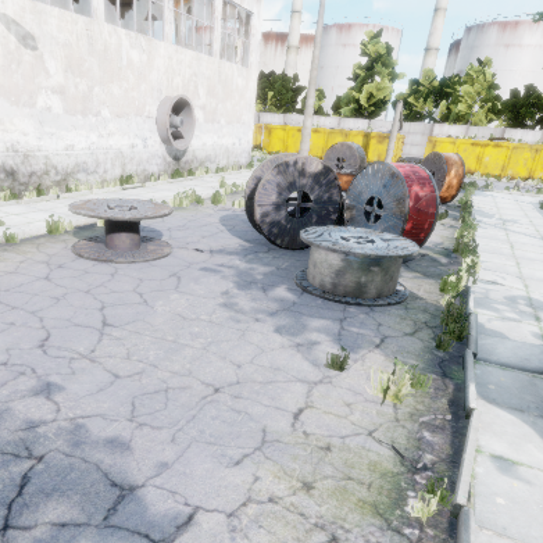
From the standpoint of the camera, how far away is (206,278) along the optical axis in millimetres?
8095

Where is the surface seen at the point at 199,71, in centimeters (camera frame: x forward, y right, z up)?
(2144, -344, 914)

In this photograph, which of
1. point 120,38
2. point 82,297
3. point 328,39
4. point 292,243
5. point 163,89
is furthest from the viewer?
point 328,39

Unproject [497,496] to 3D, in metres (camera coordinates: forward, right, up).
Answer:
(3.65, 1.85, -1.86)

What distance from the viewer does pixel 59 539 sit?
2720mm

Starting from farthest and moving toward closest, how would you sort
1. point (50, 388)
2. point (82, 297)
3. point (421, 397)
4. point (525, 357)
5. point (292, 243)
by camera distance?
point (292, 243), point (82, 297), point (525, 357), point (421, 397), point (50, 388)

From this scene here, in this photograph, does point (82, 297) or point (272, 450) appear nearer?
point (272, 450)

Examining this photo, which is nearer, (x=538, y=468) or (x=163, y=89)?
(x=538, y=468)

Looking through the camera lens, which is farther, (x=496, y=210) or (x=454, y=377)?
(x=496, y=210)

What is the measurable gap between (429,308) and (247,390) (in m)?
4.24

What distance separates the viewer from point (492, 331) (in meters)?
7.07

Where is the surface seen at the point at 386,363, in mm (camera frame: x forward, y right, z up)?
(5684, 1441, -1186)

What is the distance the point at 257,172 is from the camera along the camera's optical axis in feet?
34.7

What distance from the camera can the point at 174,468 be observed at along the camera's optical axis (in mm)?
3478

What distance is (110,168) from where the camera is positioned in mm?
16937

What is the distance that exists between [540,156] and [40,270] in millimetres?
37020

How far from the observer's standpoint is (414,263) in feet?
34.5

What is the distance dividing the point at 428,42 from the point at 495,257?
224 feet

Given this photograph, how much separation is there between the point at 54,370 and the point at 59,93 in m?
12.5

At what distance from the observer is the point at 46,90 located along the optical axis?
13.8 meters

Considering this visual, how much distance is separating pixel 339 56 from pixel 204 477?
258 feet

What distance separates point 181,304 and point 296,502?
4.04 m

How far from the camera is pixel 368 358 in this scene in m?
5.74
